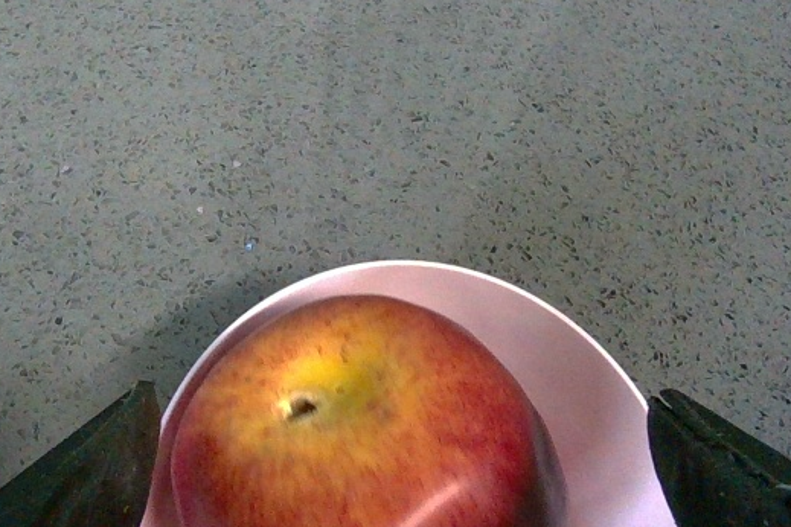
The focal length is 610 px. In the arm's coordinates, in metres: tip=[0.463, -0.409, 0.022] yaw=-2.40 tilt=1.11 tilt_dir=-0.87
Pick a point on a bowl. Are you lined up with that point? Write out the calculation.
Bowl: at (575, 396)
Where the gripper would land if lowered straight down: (395, 407)
Gap right in the image ≈ 0.043 m
Gap up in the image ≈ 0.012 m
Image right, in the arm's axes = (cos(yaw), sin(yaw)) = (cos(-2.40), sin(-2.40)) = (-0.737, -0.675)
Image up, in the arm's axes = (-sin(yaw), cos(yaw)) = (0.675, -0.737)
Move = gap right × image right + gap up × image up = 0.043 × (-0.737, -0.675) + 0.012 × (0.675, -0.737) = (-0.024, -0.038) m
Goal = tip + move = (0.463, -0.409) + (-0.024, -0.038) = (0.439, -0.447) m
Distance to move = √((-0.024)² + (-0.038)²) = 0.045 m
Lined up (within 0.02 m)? 0.045 ≥ 0.02, so no
